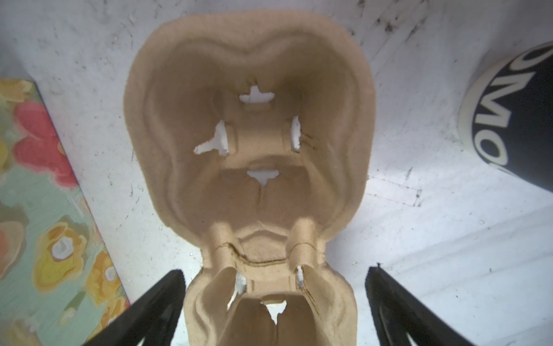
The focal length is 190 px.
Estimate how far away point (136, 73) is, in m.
0.08
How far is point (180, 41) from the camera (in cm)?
7.4
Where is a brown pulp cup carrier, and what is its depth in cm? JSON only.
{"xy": [262, 231], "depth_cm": 10.6}
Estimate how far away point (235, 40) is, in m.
0.07
